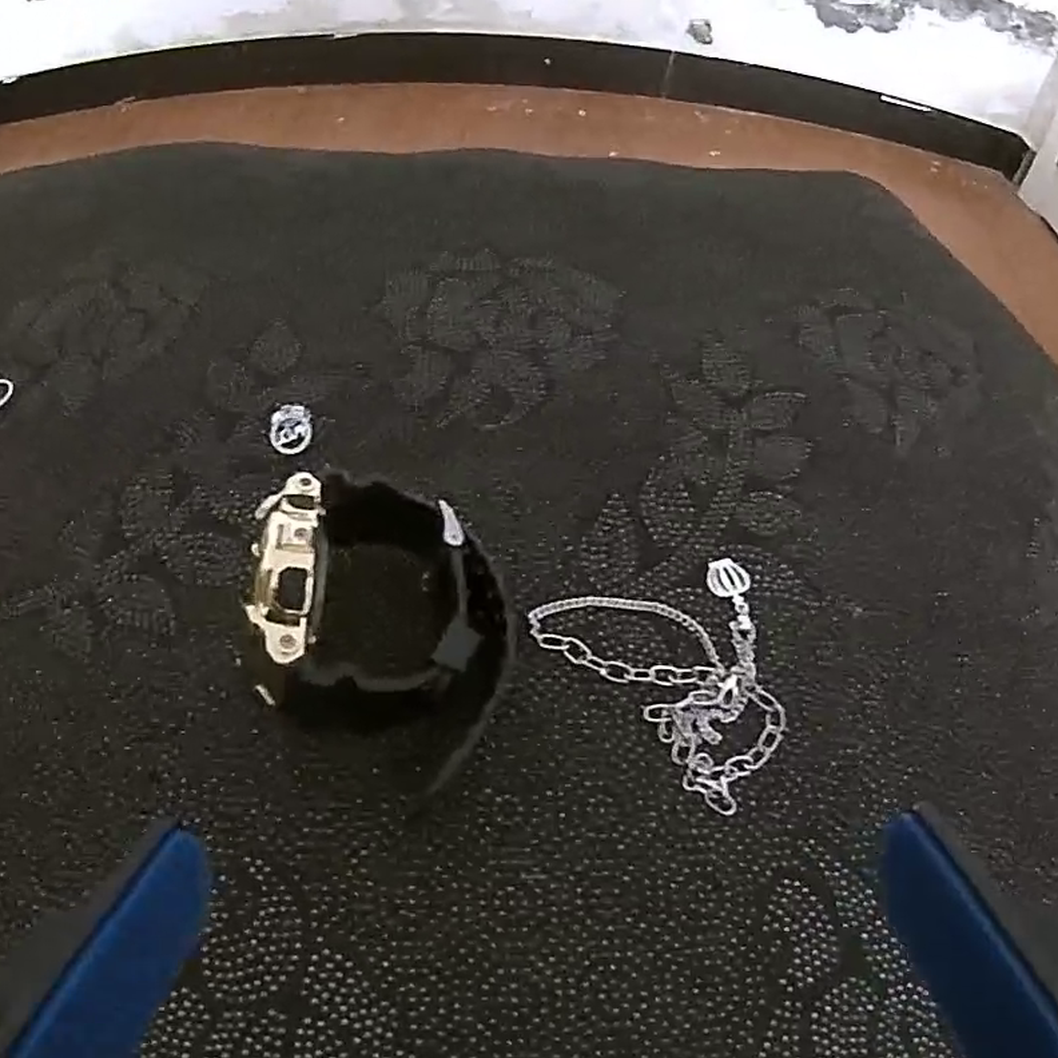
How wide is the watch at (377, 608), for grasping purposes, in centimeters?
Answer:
6.7cm
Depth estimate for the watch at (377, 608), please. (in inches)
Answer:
8.7in
